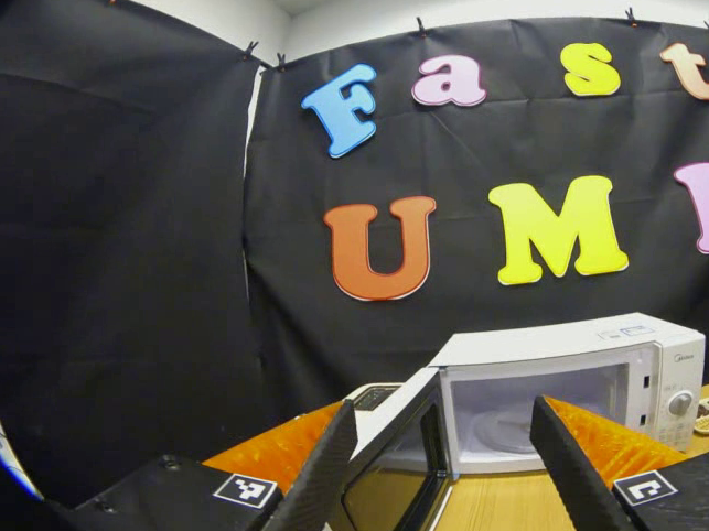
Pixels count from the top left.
camera to point (x=472, y=502) distance pls
[cm] Round it. Reply in plain English. Point (x=472, y=502) sits about 37 centimeters away.
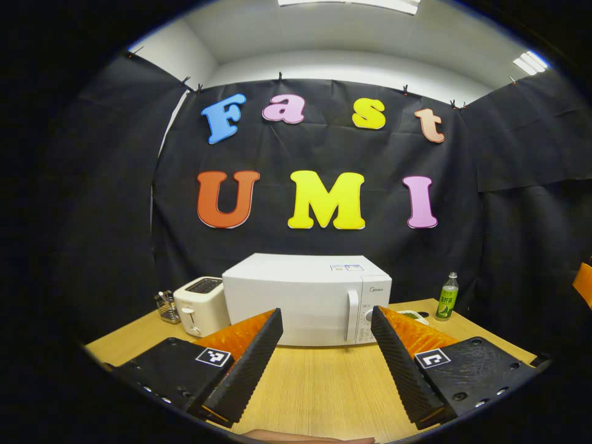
camera to the cream toaster near (x=198, y=304) distance pls
[cm] Round it. Reply in plain English. The cream toaster near (x=198, y=304) sits about 42 centimeters away.
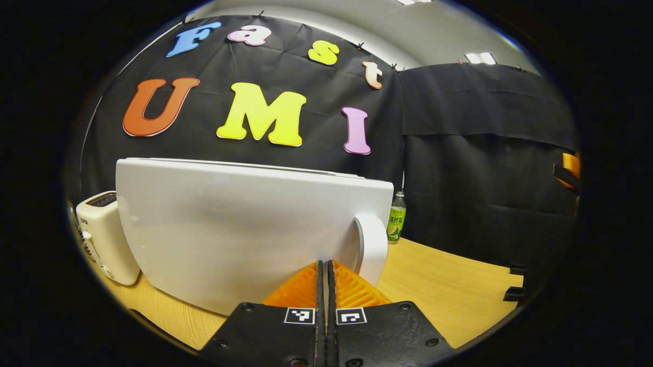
camera to point (x=228, y=126) distance pls
[cm] Round it. Reply in plain English. Point (x=228, y=126) sits about 52 centimeters away.
